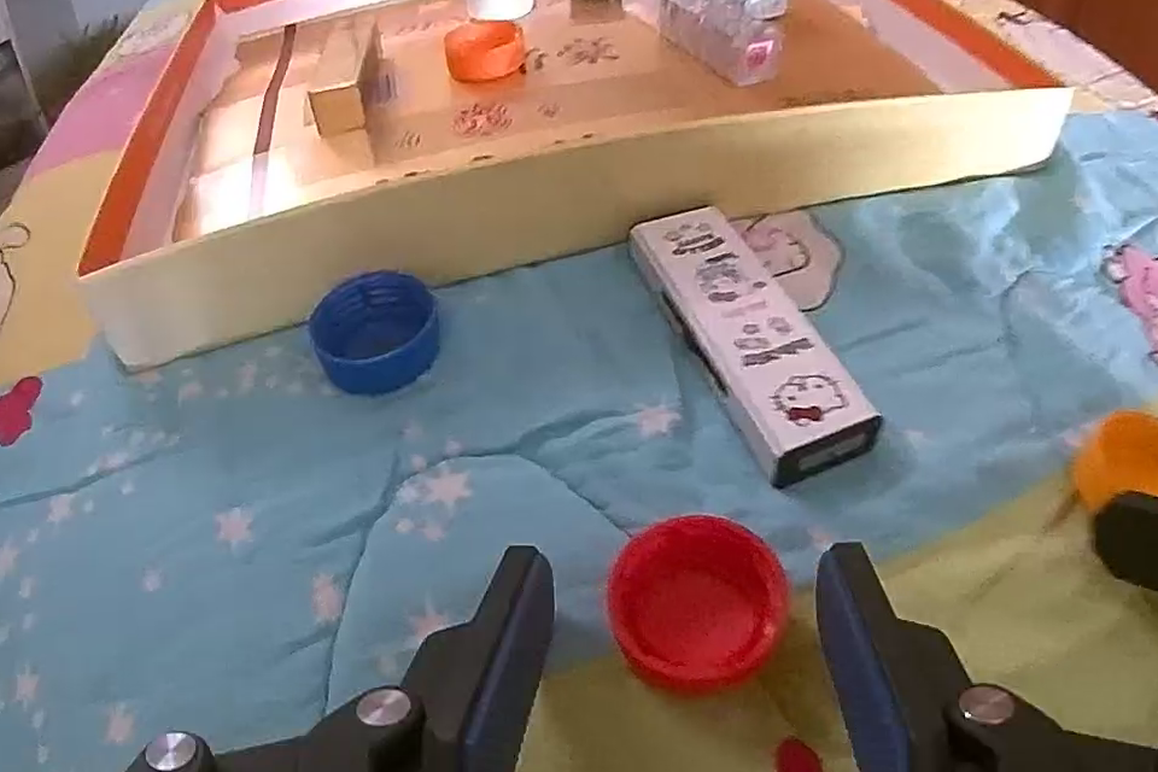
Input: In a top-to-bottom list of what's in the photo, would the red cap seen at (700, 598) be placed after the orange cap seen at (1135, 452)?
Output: yes
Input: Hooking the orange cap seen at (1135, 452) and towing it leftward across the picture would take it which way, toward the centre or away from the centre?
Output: toward the centre
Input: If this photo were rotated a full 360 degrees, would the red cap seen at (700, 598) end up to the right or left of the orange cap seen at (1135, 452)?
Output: left
